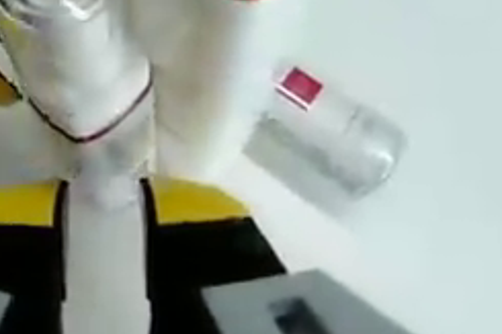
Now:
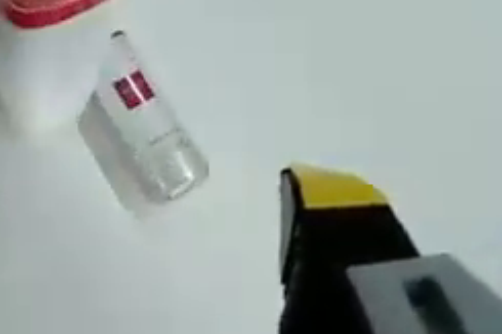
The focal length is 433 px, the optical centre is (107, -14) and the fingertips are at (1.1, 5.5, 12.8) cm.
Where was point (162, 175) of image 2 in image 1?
[363, 162]
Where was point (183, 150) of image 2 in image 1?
[372, 131]
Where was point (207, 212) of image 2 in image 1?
[410, 190]
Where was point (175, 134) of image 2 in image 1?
[359, 115]
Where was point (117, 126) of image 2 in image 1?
[295, 132]
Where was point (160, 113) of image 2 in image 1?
[337, 103]
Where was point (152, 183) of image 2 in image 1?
[354, 174]
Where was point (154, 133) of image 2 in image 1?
[339, 122]
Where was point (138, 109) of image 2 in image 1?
[313, 105]
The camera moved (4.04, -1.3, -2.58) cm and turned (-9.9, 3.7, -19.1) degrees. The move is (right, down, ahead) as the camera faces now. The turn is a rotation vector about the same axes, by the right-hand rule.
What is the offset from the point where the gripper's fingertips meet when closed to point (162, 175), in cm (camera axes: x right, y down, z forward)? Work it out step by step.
Match in image 1: (363, 162)
Lens distortion: too large to triangulate
Estimated depth ≈ 17.5 cm
Right of the camera ≈ 2.4 cm
Down from the camera ≈ 8.2 cm
From the fingertips = (right, down, depth) - fingertips = (2.4, 8.2, 17.5) - (1.1, 5.5, 12.8) = (1.3, 2.7, 4.7) cm
Between the fingers? no
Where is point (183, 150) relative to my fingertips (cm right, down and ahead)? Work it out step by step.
Match in image 1: (372, 131)
Lens distortion: too large to triangulate
Estimated depth ≈ 18.1 cm
Right of the camera ≈ 3.4 cm
Down from the camera ≈ 7.3 cm
From the fingertips = (right, down, depth) - fingertips = (3.4, 7.3, 18.1) - (1.1, 5.5, 12.8) = (2.3, 1.8, 5.3) cm
Between the fingers? no
